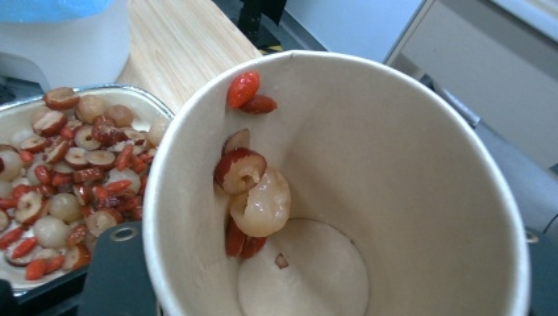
From the camera, how far is the spot at pixel [108, 238] in cm? No need to be exact. Answer in JSON.
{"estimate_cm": 7}

Answer this for the image: the spot at pixel [544, 102] closer to the camera than the spot at pixel [452, 191]? Answer in JSON.
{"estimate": false}

What's the distance to the spot at pixel [105, 208] from the camera position in cm? No need to be exact. Answer in JSON.
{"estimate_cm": 17}

Tell me how far into the scene the spot at pixel [32, 91] sits, measured from the camera. Report lengths in cm. No need to be exact. Answer in JSON.
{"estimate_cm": 34}

Find out if the spot at pixel [54, 182] is farther than 40 cm from the camera
Answer in JSON.
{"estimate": false}

